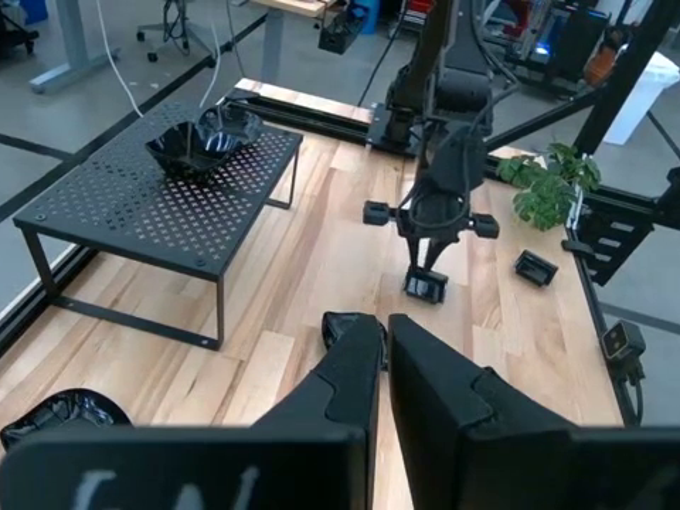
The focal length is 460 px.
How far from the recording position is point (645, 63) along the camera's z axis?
770mm

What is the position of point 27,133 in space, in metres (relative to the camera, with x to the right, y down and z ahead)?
(-1.495, -0.580, 2.190)

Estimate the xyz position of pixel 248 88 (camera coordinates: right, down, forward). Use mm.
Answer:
(-205, -374, 1034)

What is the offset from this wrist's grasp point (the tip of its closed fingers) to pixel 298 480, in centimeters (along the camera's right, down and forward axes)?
(-1.4, -0.3, -7.4)

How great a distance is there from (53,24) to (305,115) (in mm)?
3098

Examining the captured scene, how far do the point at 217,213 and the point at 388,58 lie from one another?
3.675m

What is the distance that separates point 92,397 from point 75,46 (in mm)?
2817

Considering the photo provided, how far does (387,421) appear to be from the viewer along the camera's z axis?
50.7 cm

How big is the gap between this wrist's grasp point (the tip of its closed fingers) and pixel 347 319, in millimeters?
471

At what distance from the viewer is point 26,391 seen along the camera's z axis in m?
0.460

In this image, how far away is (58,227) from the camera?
45.2cm

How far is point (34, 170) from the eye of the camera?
201.1 cm

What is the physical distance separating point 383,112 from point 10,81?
2.497 m

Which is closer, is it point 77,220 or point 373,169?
point 77,220

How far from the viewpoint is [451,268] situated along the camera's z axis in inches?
28.65

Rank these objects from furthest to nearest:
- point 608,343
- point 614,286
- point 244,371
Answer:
point 614,286 → point 608,343 → point 244,371

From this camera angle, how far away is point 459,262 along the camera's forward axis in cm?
74.1

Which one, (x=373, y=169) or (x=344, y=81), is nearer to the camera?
(x=373, y=169)

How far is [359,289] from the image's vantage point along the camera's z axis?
25.78 inches

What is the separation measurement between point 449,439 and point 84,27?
3.374 metres

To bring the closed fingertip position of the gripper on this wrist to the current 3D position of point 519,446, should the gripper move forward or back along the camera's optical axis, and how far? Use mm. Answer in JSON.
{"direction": "back", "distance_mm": 63}

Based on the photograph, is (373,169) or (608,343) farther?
(373,169)

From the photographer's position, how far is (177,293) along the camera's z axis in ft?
1.926

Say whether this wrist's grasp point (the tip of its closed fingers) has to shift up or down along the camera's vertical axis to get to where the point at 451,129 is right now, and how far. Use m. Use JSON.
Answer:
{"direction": "up", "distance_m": 0.159}

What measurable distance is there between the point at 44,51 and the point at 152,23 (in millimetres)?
853

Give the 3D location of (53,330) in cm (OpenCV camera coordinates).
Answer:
(-32.5, 8.6, 51.7)

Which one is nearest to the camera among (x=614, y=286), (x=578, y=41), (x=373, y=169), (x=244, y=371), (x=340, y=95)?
(x=244, y=371)
